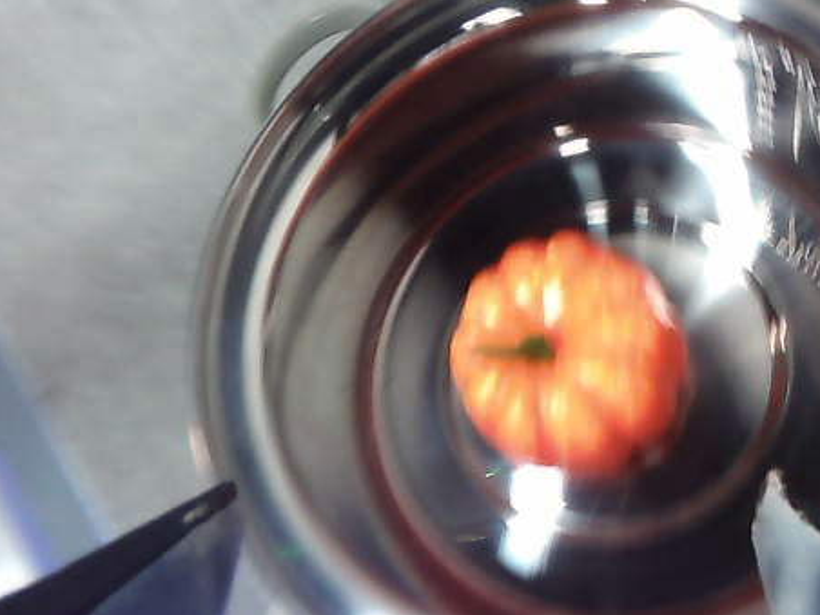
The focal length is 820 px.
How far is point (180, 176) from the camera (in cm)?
45.9
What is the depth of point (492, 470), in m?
0.32
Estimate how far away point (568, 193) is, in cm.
33.3
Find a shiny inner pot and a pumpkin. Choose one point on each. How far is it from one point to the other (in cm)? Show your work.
Shiny inner pot: at (280, 274), depth ≈ 27.0 cm
Pumpkin: at (570, 354), depth ≈ 25.0 cm
Offset in the image plane ≈ 9.8 cm
Depth offset = 27.0 - 25.0 = 2.0 cm
Total distance = √(offset in the image plane² + depth offset²) = √(9.8² + 2.0²) = 10.0 cm
